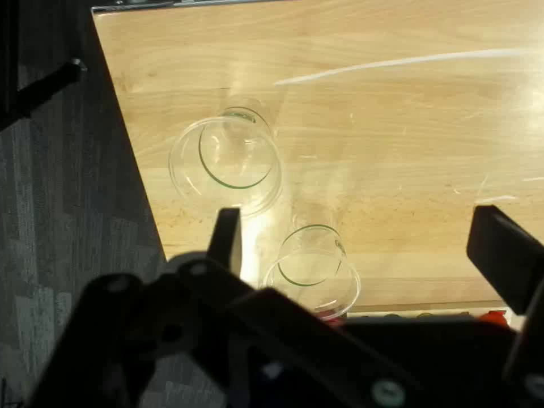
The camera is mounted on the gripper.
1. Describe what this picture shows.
A black gripper is held over a light wooden table with see-through plastic cups on it, next to a dark grey floor.
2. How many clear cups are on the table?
Two clear cups.
3. How far back from the lens is the cup seen at (311, 272) (millimetres)? Return JSON.
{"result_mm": 504}
4. Which is farther out, point (488, 294) or point (499, 84)? Return JSON.
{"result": "point (488, 294)"}
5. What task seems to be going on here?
The gripper seems to be getting ready to pick up or move a clear plastic cup.
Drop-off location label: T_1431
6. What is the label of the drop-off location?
The drop-off location label is T_1431.
